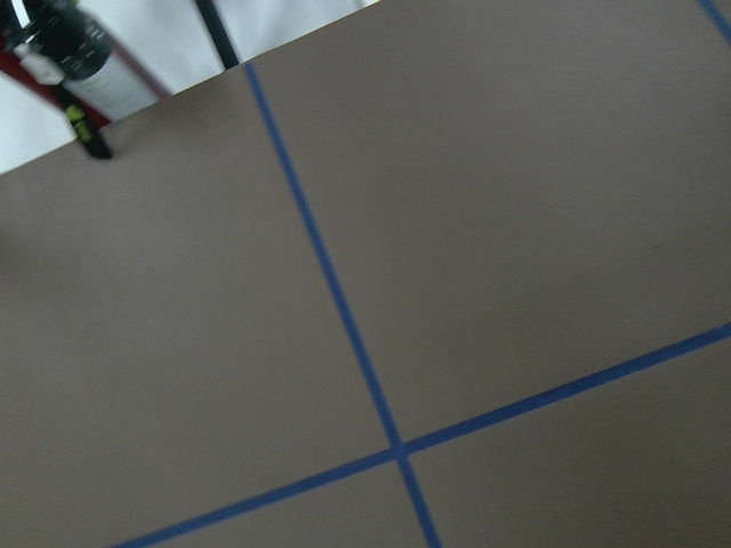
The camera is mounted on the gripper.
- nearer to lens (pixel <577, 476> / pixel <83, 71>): pixel <577, 476>
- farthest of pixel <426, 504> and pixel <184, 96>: pixel <184, 96>
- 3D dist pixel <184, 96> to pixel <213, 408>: 30.2 cm
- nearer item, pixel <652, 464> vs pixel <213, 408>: pixel <652, 464>
